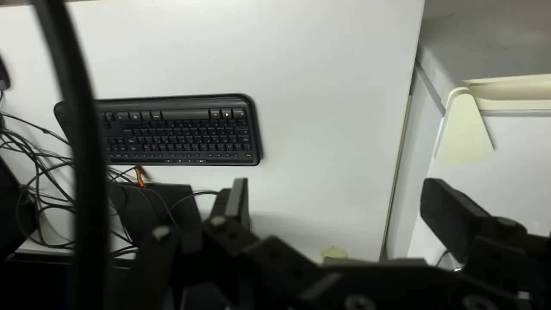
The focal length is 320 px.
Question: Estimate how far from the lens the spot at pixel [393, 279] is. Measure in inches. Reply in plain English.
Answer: The z-distance from the camera to the spot at pixel [393, 279] is 3.6 inches.

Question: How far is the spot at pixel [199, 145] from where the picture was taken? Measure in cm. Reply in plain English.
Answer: In this image, the depth of the spot at pixel [199, 145] is roughly 68.8 centimeters.

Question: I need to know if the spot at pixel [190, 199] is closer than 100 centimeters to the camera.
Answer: yes

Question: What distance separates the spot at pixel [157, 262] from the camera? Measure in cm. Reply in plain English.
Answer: The spot at pixel [157, 262] lies at roughly 9.3 centimeters from the camera.

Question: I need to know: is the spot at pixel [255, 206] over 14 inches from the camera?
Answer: yes

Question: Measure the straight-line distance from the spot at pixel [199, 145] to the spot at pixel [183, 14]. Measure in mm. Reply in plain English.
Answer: The vector from the spot at pixel [199, 145] to the spot at pixel [183, 14] has a length of 265 millimeters.

